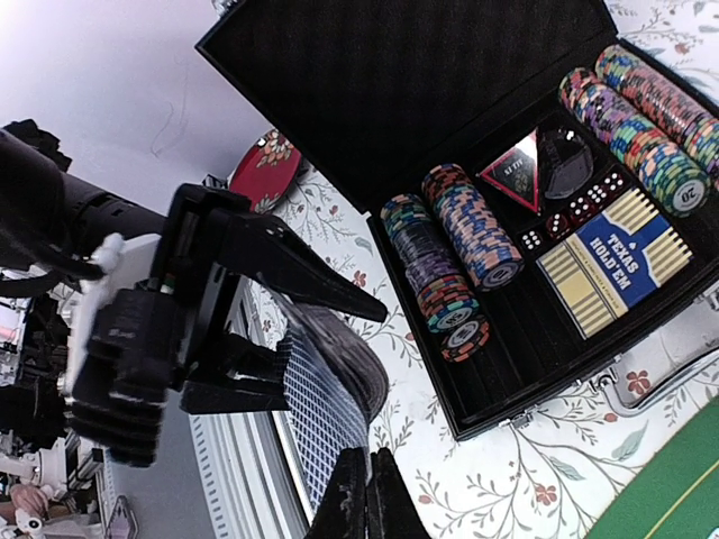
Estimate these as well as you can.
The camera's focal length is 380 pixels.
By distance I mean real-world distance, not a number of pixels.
- From point 613,25, how far is point 576,408?
- 315 millimeters
- Measure the straight-line distance from point 643,309 to point 282,281.
- 206 millimeters
- Could you work out the distance between point 69,456 and point 192,213?
- 1010 millimeters
- Along the camera's viewing axis, how much farther is point 643,309 than point 171,380?
- 105 millimeters
- Farther one, point 192,213 or point 576,408?
- point 576,408
